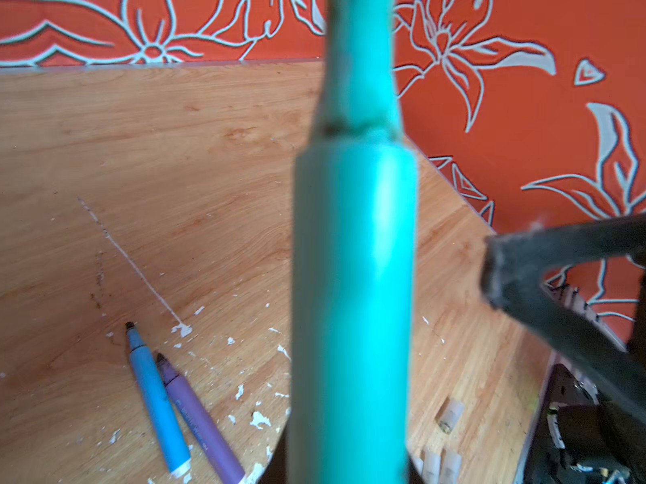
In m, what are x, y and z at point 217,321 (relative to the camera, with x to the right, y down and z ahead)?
(-0.106, 0.075, 0.285)

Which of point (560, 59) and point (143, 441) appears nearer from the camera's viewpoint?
point (143, 441)

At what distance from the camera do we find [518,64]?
478mm

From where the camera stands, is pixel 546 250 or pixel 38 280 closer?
pixel 546 250

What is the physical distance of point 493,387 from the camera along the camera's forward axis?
0.364 meters

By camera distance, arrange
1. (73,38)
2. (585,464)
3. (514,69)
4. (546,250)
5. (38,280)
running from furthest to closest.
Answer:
(514,69) → (73,38) → (585,464) → (38,280) → (546,250)

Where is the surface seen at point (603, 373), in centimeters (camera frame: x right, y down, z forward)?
(7.4, 3.2, 6.9)

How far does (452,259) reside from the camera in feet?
1.502

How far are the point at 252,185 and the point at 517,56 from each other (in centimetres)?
52.5

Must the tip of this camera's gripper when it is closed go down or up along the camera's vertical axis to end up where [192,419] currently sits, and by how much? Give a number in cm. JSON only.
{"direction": "down", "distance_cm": 8.9}

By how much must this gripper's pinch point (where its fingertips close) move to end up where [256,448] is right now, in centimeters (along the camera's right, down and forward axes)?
(-6.1, 12.2, 15.3)

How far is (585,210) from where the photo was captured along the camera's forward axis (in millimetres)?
492

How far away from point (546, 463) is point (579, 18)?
0.609 metres

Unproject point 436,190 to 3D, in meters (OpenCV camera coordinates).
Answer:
(0.232, -0.098, 0.540)

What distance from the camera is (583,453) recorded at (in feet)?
1.065

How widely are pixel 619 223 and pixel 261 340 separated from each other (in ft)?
0.927

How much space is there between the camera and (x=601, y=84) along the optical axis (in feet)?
1.359

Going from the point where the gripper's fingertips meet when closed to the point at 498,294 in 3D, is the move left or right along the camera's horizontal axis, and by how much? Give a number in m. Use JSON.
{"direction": "right", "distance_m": 0.040}

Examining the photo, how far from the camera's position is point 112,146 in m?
0.334

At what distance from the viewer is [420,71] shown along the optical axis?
60.5 centimetres

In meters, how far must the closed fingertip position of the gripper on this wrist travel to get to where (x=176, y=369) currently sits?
0.217

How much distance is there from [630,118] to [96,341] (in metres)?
0.752

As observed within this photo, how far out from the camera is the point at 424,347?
1.170 ft

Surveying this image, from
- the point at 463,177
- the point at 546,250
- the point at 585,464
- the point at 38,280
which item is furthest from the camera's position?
the point at 463,177

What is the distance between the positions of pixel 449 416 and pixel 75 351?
378mm

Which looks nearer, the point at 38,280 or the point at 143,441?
the point at 143,441

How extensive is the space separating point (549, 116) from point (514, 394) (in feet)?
1.487
